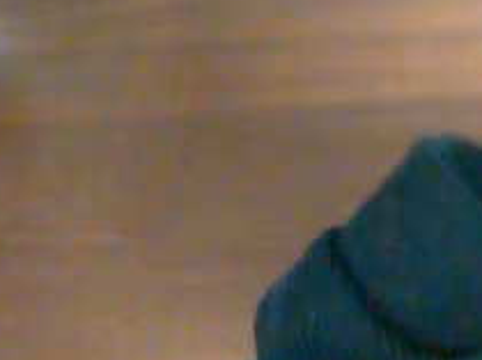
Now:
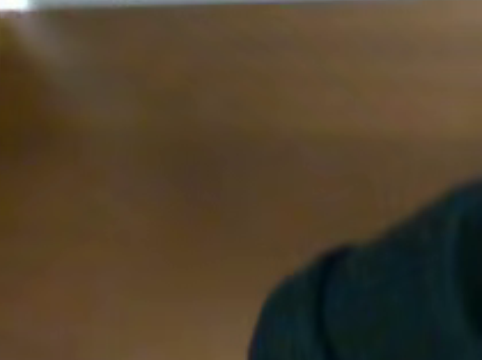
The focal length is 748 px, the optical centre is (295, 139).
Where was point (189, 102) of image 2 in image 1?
[123, 86]
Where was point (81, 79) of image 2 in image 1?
[9, 70]
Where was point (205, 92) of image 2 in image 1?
[140, 73]
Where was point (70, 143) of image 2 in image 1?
[2, 146]
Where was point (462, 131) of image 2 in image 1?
[428, 93]
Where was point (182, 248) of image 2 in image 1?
[127, 259]
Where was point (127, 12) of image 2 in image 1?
out of view
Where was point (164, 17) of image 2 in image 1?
out of view
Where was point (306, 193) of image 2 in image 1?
[257, 184]
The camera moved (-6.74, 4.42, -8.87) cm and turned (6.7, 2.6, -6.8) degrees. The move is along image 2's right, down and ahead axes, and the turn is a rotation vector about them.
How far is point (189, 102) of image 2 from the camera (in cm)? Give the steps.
In image 1: (123, 86)
Lens distortion: small
Corrected for the turn = (123, 86) rotated by (-6.7, -2.6, 6.8) degrees = (90, 151)
Shift in x = 90 - 189 = -99 px
Pixels from centre = 90 - 295 = -205 px
Depth = (focal length * move right - pixels from centre * move ahead) / shift = (748 * (-6.74) - (-205) * (-8.87)) / (-99) = (-5041.52 - 1818.35) / (-99) = -6859.87 / (-99) = 69.3 cm
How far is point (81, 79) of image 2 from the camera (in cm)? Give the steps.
In image 1: (9, 70)
Lens distortion: small
Corrected for the turn = (9, 70) rotated by (-6.7, -2.6, 6.8) degrees = (-23, 121)
Shift in x = -23 - 81 = -104 px
Pixels from centre = -23 - 295 = -318 px
Depth = (focal length * move right - pixels from centre * move ahead) / shift = (748 * (-6.74) - (-318) * (-8.87)) / (-104) = (-5041.52 - 2820.66) / (-104) = -7862.18 / (-104) = 75.6 cm
